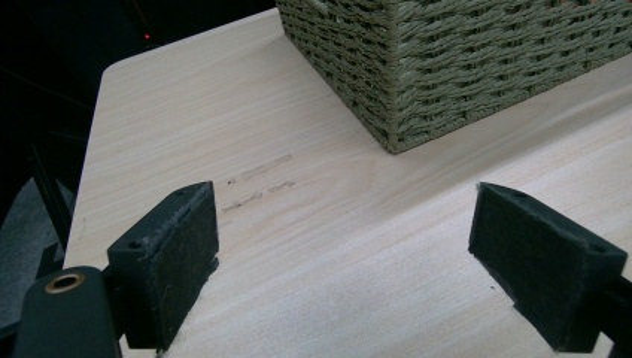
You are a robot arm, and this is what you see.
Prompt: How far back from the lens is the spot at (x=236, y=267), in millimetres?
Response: About 190 mm.

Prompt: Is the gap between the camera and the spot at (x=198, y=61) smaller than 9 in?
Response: No.

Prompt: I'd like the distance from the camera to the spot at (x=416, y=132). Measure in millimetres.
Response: About 219 mm.

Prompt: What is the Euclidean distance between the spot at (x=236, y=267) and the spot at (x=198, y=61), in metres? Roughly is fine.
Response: About 0.30 m.

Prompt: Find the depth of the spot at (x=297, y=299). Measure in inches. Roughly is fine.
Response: About 7 in.

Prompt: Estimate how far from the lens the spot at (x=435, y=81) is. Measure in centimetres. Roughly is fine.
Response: About 20 cm.

